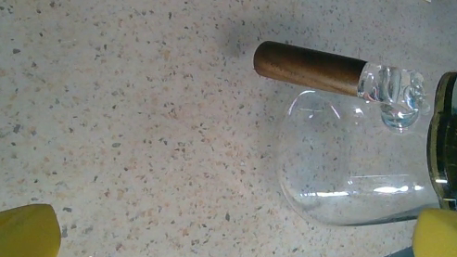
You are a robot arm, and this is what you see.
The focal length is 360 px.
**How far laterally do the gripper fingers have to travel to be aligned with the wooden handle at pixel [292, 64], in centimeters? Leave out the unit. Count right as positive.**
3.1

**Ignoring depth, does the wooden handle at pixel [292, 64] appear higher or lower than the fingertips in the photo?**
higher

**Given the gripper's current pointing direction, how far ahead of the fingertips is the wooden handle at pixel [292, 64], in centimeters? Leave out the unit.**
12.1

